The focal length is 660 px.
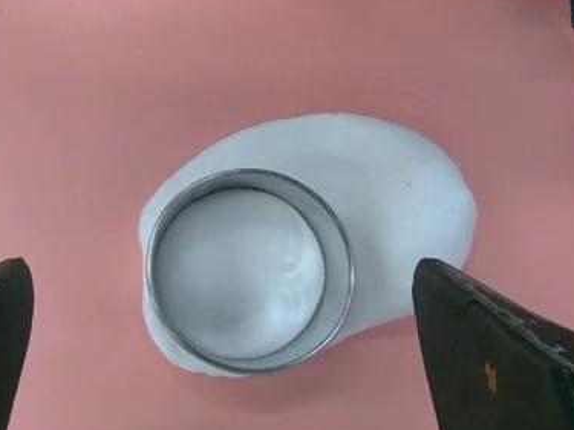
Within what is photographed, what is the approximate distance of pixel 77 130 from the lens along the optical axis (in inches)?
9.96

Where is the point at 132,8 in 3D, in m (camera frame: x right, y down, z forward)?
(-0.063, -0.084, 0.262)

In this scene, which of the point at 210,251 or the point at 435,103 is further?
the point at 435,103

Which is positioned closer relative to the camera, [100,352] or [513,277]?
[100,352]

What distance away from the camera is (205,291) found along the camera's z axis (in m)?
0.251

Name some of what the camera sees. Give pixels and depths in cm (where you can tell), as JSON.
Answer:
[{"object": "silver metal ring", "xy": [250, 268]}, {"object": "pink mat", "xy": [5, 89], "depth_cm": 24.9}, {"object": "dough", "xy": [395, 196], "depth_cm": 24.2}]

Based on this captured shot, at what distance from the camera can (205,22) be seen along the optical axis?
267mm

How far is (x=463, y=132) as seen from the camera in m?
0.283

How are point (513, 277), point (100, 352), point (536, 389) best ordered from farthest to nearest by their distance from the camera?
point (513, 277) → point (100, 352) → point (536, 389)

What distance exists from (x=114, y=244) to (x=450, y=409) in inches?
6.24

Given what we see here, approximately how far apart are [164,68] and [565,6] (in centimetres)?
18.0

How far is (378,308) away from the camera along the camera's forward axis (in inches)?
9.89

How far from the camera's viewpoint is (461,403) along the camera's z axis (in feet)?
0.401

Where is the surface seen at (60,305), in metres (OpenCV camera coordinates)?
(-0.086, 0.034, 0.245)

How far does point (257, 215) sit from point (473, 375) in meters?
0.150

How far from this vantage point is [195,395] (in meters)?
0.251

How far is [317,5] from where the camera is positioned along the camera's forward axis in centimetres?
27.7

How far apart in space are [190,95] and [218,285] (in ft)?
0.251
